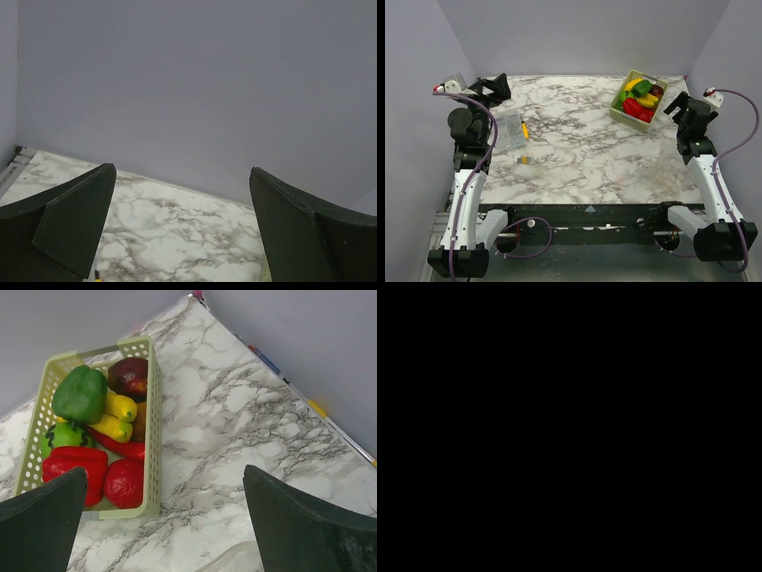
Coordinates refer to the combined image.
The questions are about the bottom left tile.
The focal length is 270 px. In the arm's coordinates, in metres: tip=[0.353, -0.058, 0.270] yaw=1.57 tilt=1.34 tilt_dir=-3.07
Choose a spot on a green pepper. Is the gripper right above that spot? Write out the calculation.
Green pepper: pixel (80, 392)
Spot straight below the gripper: (222, 530)
Offset right in the image: about -0.175 m
Offset up in the image: about 0.184 m
Image right, in the arm's axes = (cos(yaw), sin(yaw)) = (cos(1.57), sin(1.57)) = (0.001, 1.000)
Image up, in the arm's axes = (-sin(yaw), cos(yaw)) = (-1.000, 0.001)
Move = offset right * image right + offset up * image up = -0.175 * (0.001, 1.000) + 0.184 * (-1.000, 0.001) = (-0.184, -0.175) m
Goal = tip + move = (0.353, -0.058) + (-0.184, -0.175) = (0.169, -0.233) m
Length of the move = sqrt((-0.184)^2 + (-0.175)^2) = 0.254 m
Lined up (within 0.02 m)? 0.254 >= 0.02, so no
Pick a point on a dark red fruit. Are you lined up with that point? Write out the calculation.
Dark red fruit: pixel (129, 376)
Spot straight below the gripper: (222, 530)
Offset right in the image: about -0.121 m
Offset up in the image: about 0.235 m
Image right, in the arm's axes = (cos(yaw), sin(yaw)) = (cos(1.57), sin(1.57)) = (0.001, 1.000)
Image up, in the arm's axes = (-sin(yaw), cos(yaw)) = (-1.000, 0.001)
Move = offset right * image right + offset up * image up = -0.121 * (0.001, 1.000) + 0.235 * (-1.000, 0.001) = (-0.235, -0.121) m
Goal = tip + move = (0.353, -0.058) + (-0.235, -0.121) = (0.118, -0.179) m
Length of the move = sqrt((-0.235)^2 + (-0.121)^2) = 0.264 m
Lined up (within 0.02 m)? 0.264 >= 0.02, so no
